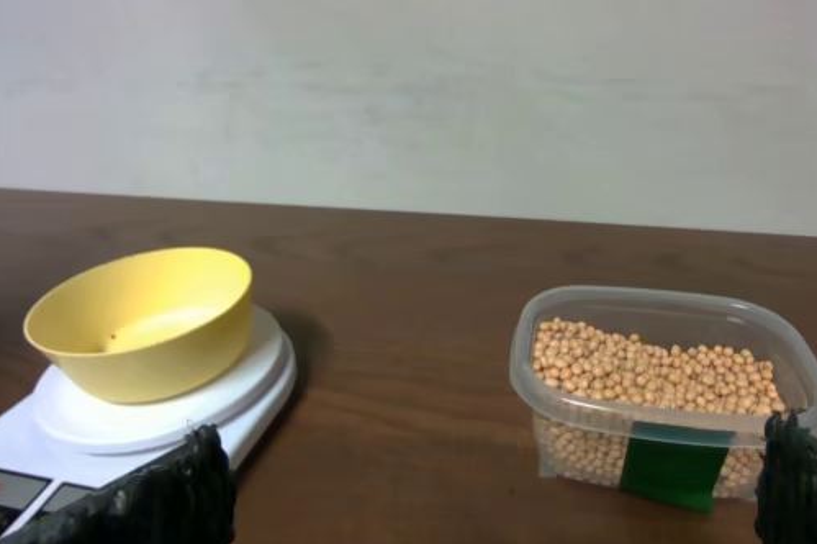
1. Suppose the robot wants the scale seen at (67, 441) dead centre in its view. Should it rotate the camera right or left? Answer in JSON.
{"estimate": "left"}
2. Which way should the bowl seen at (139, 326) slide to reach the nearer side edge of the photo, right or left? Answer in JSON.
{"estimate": "left"}
